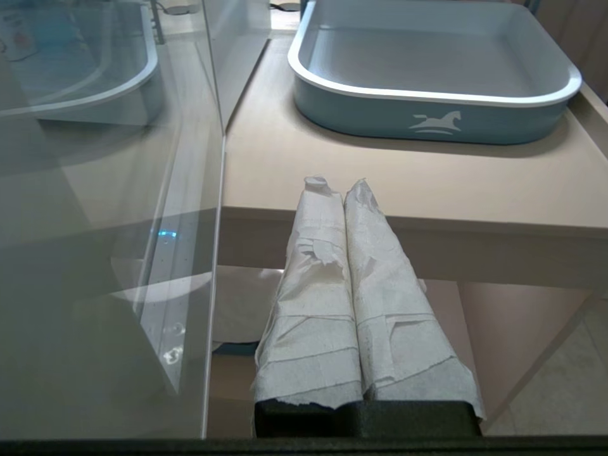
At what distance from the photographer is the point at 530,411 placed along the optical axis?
1143 mm

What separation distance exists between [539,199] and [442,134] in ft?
0.414

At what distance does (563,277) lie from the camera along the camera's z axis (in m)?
0.457

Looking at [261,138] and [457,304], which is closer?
[261,138]

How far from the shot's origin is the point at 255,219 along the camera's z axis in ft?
1.343

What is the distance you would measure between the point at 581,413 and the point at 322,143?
1.178 metres

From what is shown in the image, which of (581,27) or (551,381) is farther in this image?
(551,381)

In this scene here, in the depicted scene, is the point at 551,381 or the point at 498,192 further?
the point at 551,381

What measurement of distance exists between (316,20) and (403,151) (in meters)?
0.322

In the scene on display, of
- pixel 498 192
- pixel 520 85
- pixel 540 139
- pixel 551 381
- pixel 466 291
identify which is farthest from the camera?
pixel 551 381

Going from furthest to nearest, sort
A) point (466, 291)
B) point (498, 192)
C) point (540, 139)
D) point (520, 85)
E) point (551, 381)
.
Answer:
point (551, 381), point (466, 291), point (520, 85), point (540, 139), point (498, 192)

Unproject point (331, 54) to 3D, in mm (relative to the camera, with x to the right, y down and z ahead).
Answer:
(43, -271, 644)

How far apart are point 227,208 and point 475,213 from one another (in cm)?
24.1

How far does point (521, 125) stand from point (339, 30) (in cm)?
37.8

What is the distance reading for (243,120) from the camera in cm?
50.8

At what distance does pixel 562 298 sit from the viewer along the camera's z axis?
21.20 inches

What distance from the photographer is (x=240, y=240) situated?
1.422 feet

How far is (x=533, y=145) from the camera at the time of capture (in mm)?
481

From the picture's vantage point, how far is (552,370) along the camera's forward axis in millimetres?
1215

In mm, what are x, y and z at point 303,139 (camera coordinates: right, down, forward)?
(-1, -104, 484)

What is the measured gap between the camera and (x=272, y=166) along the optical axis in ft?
1.466

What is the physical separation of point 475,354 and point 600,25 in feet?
2.540

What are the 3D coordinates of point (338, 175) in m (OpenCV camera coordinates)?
(0.036, -0.055, 0.435)
